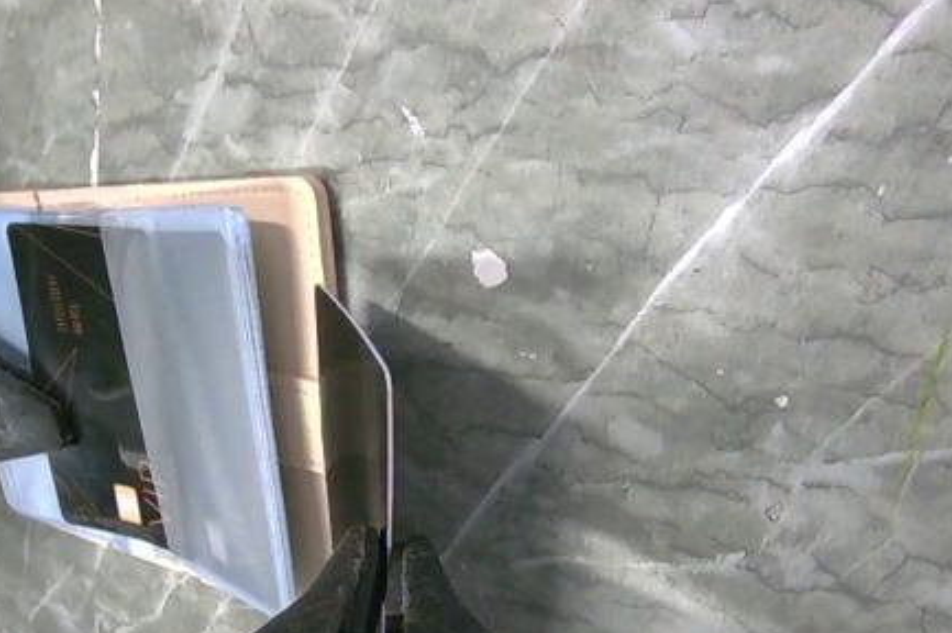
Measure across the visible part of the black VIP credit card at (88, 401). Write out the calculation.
Physical size ≈ 8.5 cm
Edges: (49, 226), (117, 532)
Apparent size = √((117 − 49)² + (532 − 226)²) = 313 px
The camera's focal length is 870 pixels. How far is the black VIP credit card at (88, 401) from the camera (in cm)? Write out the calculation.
Distance from the camera = focal length × physical size / apparent size = 870 × 8.5 / 313 = 23.6 cm
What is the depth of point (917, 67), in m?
0.109
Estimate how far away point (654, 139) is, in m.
0.131
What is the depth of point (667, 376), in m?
0.141
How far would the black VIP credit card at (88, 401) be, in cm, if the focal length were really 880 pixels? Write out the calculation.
Distance from the camera = focal length × physical size / apparent size = 880 × 8.5 / 313 = 23.9 cm
